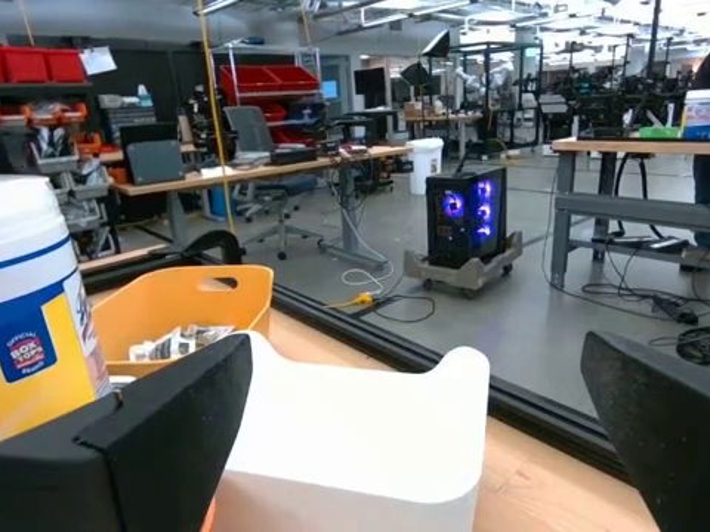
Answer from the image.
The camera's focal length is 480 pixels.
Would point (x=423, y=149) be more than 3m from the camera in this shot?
Yes
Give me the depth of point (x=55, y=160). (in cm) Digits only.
255.6
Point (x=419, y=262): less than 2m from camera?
No
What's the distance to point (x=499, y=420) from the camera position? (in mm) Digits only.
413
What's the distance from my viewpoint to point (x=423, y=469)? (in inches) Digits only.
9.5
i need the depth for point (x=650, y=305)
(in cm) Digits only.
245.3
